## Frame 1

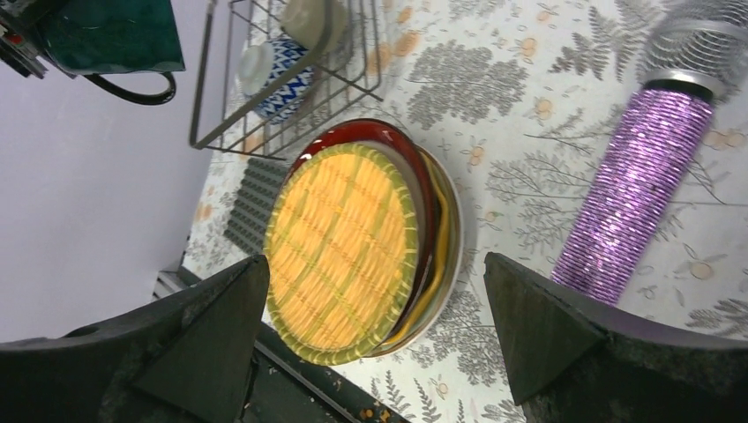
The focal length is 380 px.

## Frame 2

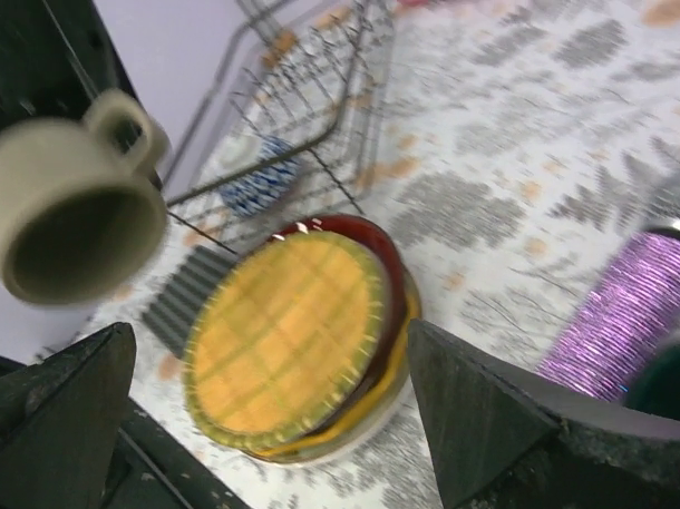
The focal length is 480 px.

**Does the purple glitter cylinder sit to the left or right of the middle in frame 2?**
right

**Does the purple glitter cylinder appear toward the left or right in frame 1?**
right

